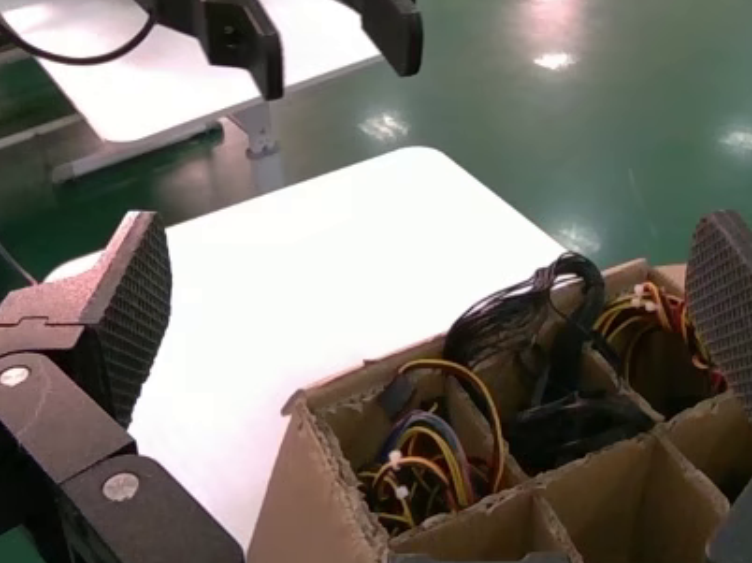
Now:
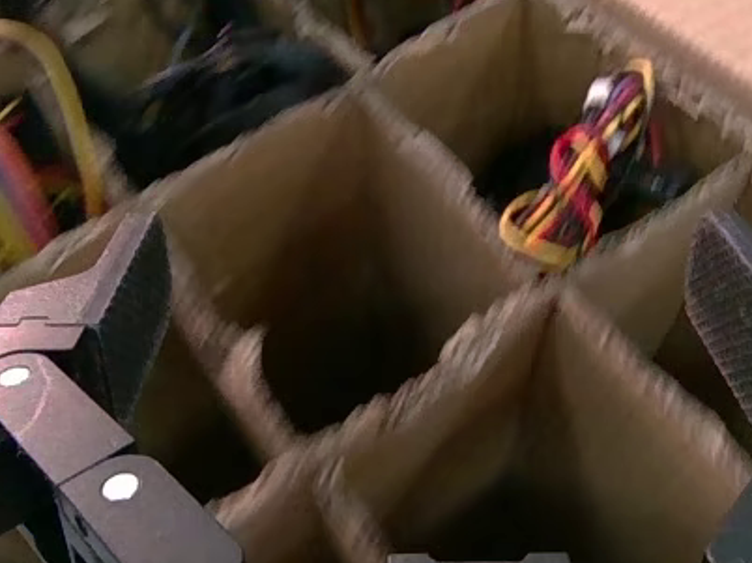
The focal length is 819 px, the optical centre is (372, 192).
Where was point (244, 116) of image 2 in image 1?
[590, 441]
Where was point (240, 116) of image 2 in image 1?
[588, 440]
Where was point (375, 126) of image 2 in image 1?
[669, 459]
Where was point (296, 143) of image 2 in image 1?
[619, 462]
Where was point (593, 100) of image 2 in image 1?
out of view
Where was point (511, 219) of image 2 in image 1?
out of view
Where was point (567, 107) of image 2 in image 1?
out of view
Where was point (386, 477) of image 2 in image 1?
out of view
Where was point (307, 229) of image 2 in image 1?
[610, 517]
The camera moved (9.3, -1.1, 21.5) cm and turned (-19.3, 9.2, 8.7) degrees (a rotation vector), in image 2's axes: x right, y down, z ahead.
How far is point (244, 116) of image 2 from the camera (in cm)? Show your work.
Same point in image 1: (590, 441)
Lens distortion: small
Corrected for the turn = (590, 441) rotated by (19.3, -9.2, -8.7) degrees = (460, 132)
Parallax in x = 460 - 244 = 216 px
Pixels from centre = 460 - 372 = 88 px
Depth = (focal length · move right - pixels from centre · move ahead) / parallax = (819 · 9.3 - 88 · 21.5) / 216 = (7616.7 - 1892) / 216 = 5724.7 / 216 = 26.5 cm
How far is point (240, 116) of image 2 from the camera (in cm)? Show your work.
Same point in image 1: (588, 440)
Lens distortion: small
Corrected for the turn = (588, 440) rotated by (19.3, -9.2, -8.7) degrees = (458, 131)
Parallax in x = 458 - 240 = 218 px
Pixels from centre = 458 - 372 = 86 px
Depth = (focal length · move right - pixels from centre · move ahead) / parallax = (819 · 9.3 - 86 · 21.5) / 218 = (7616.7 - 1849) / 218 = 5767.7 / 218 = 26.5 cm
